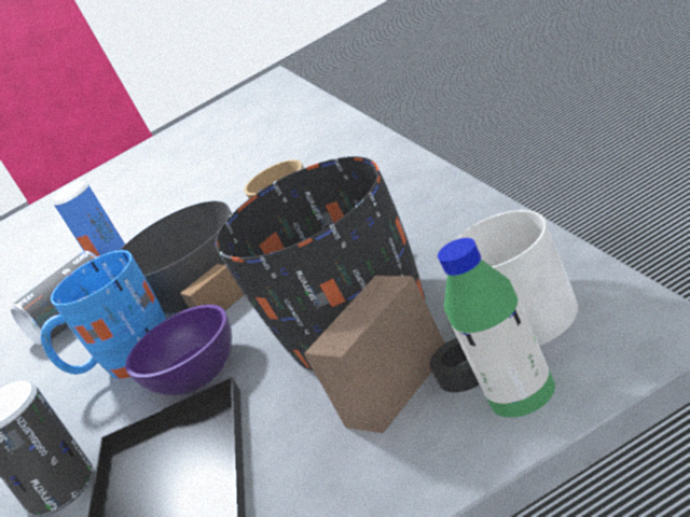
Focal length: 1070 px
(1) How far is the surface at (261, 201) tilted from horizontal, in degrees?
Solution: about 89 deg
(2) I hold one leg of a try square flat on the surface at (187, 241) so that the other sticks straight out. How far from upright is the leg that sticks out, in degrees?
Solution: about 67 deg
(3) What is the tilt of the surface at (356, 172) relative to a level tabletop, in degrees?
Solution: about 89 deg
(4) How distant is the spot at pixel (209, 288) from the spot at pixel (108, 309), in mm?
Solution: about 121 millimetres
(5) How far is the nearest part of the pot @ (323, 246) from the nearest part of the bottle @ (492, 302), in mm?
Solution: about 137 millimetres
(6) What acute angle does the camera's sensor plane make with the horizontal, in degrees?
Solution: about 65 deg
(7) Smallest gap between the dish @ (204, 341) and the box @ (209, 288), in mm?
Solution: about 34 millimetres
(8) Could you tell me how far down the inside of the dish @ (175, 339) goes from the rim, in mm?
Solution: about 38 millimetres
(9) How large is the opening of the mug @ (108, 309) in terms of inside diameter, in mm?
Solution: about 95 millimetres
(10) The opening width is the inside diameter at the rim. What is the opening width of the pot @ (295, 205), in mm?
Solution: about 165 millimetres
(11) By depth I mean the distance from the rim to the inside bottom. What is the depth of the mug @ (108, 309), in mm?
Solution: about 106 millimetres
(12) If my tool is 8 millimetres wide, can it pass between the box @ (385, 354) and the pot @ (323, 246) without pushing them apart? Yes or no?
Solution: yes
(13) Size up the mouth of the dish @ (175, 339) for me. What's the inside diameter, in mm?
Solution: about 109 millimetres
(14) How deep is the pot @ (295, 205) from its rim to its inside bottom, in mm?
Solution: about 133 millimetres
